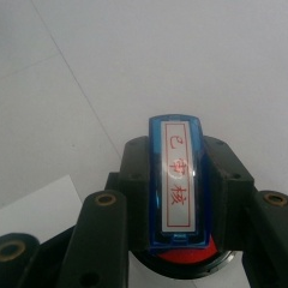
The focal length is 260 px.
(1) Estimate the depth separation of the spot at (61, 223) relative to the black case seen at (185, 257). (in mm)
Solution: Around 26mm.
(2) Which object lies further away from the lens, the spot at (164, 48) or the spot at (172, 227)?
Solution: The spot at (164, 48).
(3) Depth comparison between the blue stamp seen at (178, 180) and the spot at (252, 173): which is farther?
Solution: The spot at (252, 173).
